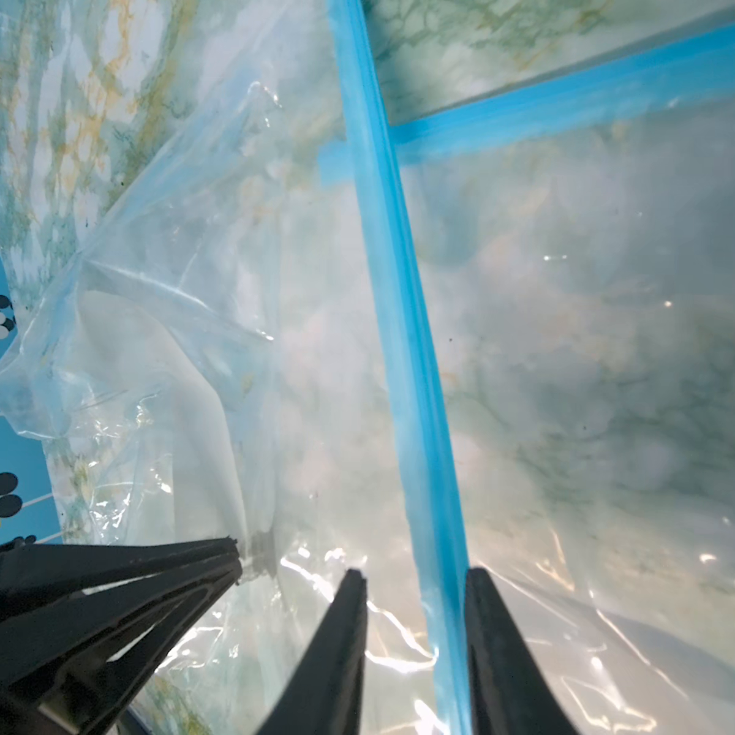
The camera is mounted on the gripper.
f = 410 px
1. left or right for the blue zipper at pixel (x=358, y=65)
Left
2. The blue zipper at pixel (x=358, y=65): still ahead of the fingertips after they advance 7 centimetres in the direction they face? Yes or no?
Yes
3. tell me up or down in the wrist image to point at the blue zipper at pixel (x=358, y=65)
Up
